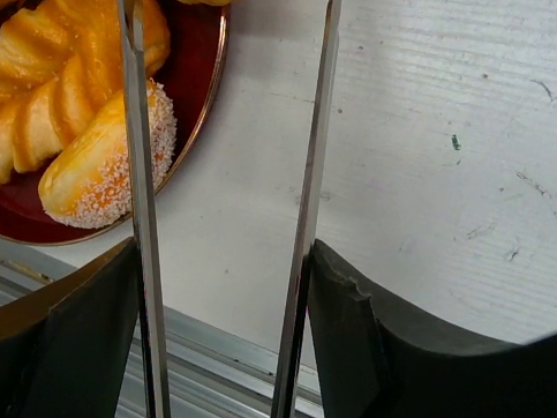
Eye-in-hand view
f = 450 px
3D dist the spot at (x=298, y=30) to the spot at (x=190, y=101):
73 millimetres
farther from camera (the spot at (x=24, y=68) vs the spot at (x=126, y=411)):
the spot at (x=126, y=411)
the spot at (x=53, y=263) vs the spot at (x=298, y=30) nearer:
the spot at (x=298, y=30)
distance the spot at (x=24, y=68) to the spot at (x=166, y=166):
116 millimetres
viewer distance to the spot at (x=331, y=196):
262 millimetres
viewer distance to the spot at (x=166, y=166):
252 millimetres
